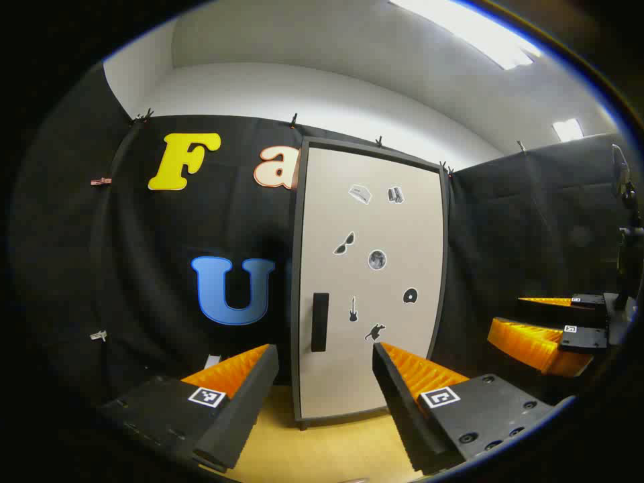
Q: Work out whether the black vertical handle at (319, 323) or the tall beige cabinet at (371, 282) is the more distant one.
A: the tall beige cabinet
Q: What is the distance between the camera and pixel (414, 350)? [inches]
A: approximately 18.6 in
Q: Which is at a greater distance from the camera, pixel (426, 224) or pixel (304, 94)?
A: pixel (304, 94)
Q: what depth is pixel (291, 88) at
[inches]
A: approximately 39.6 in
Q: For this photo, is pixel (333, 193) or pixel (221, 321) closer to the camera?
A: pixel (333, 193)
Q: Estimate depth: pixel (163, 157). [inches]
A: approximately 27.4 in
